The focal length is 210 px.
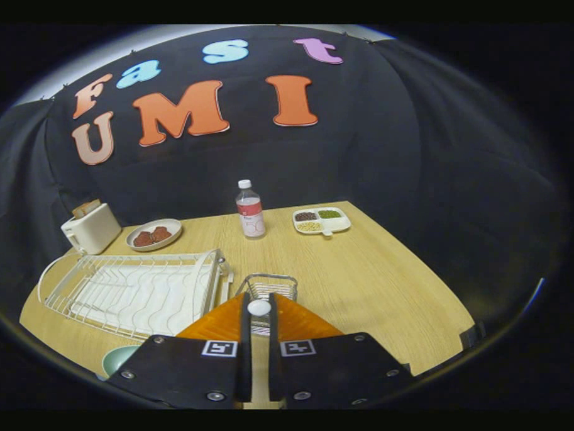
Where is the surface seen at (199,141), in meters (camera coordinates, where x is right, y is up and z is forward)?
(-0.306, 0.317, 0.658)

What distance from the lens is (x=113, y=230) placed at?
54.6 cm

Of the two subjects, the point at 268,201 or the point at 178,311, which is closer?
the point at 178,311

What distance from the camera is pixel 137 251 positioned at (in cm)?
47.5

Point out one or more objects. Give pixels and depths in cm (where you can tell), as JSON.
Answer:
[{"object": "small wire basket", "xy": [268, 285]}, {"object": "clear bottle", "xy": [251, 211]}, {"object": "pale green plate", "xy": [117, 358]}, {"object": "white wire dish rack", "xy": [137, 291]}, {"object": "cream toaster", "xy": [92, 228], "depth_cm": 43.0}, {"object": "wooden counter", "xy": [361, 274], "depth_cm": 38.3}]

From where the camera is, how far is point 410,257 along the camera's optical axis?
1.342 feet

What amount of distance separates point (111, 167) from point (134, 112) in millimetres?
297

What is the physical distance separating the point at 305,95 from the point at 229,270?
2.340ft

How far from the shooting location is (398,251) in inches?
17.31

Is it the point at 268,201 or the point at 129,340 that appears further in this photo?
the point at 268,201

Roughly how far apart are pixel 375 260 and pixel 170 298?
43.2 cm

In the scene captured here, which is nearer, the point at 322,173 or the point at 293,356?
the point at 293,356

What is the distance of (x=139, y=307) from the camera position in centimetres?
28.0

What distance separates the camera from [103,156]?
60.2cm

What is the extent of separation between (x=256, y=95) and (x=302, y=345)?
2.591 ft

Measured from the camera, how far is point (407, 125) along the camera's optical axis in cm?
68.9

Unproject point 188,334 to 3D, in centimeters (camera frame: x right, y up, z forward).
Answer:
(-4.4, -6.5, 7.4)

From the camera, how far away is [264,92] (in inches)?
24.34
